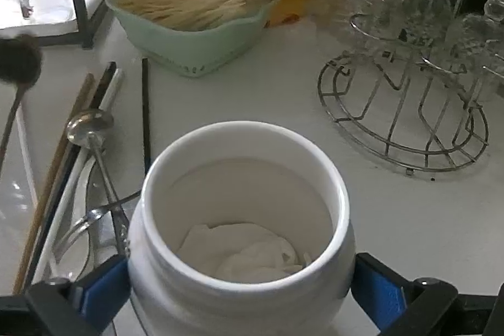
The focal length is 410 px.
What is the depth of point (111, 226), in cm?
25.3
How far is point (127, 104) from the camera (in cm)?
33.2
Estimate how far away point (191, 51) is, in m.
0.32
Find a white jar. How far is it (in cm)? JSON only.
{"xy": [236, 171], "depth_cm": 14.0}
